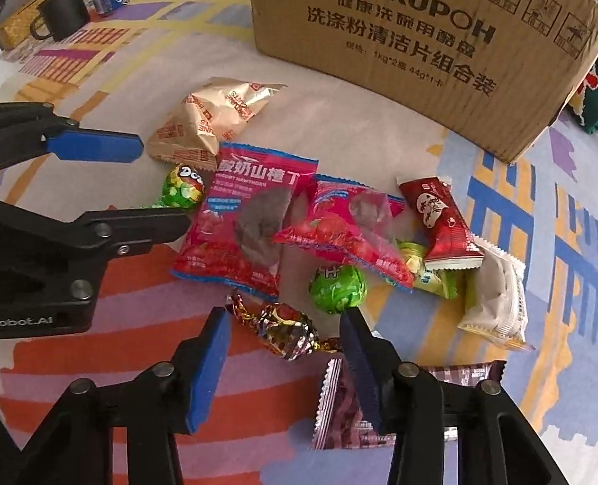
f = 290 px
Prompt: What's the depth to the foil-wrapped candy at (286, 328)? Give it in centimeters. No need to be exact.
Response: 12 cm

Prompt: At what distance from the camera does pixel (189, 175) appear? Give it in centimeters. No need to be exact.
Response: 14 cm

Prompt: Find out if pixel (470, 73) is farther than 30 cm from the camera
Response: nope

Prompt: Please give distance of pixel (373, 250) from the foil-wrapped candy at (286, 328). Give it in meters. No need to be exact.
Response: 0.05 m

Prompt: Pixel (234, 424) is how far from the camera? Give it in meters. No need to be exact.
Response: 0.12 m

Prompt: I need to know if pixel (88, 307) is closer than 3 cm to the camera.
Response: nope

